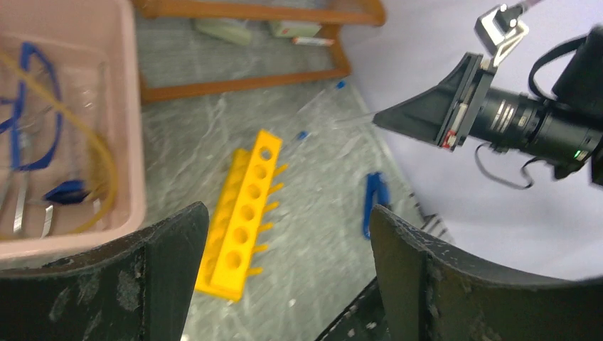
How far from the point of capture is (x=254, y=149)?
0.45 meters

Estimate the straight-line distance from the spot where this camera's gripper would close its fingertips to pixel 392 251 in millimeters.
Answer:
56

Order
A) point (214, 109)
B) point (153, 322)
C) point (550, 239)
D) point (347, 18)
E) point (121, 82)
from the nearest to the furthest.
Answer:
1. point (153, 322)
2. point (121, 82)
3. point (214, 109)
4. point (347, 18)
5. point (550, 239)

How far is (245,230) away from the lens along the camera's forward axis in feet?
1.32

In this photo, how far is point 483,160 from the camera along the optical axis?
2.242ft

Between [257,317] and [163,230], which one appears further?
[257,317]

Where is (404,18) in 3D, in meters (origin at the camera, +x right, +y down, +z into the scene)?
(0.234, -0.347, 0.684)

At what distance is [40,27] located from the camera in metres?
0.36

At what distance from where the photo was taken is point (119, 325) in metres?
0.08

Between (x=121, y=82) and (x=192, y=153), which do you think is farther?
(x=192, y=153)

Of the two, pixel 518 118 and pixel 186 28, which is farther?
pixel 186 28

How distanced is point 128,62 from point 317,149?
1.291ft

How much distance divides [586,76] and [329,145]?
0.45 meters

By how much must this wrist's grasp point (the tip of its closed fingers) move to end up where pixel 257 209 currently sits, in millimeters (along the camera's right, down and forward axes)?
(-53, 32, 268)

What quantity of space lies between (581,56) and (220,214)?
17.46 inches

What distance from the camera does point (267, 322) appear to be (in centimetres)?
46.8

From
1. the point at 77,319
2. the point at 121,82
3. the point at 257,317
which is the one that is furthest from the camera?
the point at 257,317

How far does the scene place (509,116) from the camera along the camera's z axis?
301 millimetres

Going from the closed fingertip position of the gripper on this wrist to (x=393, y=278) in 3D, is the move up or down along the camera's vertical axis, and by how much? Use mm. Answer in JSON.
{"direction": "down", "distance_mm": 20}

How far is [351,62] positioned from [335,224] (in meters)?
0.45

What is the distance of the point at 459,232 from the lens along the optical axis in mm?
788

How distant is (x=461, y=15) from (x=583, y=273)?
23.41 inches

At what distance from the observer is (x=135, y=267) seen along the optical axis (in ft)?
0.27

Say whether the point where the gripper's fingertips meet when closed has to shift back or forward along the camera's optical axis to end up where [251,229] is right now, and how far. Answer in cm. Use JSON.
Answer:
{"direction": "forward", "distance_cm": 25.3}

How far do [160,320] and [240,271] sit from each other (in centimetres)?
28.9

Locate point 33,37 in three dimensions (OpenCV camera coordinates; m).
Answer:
(-0.324, -0.164, 0.369)

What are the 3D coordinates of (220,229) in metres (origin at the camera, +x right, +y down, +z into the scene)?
(-0.115, 0.083, 0.443)
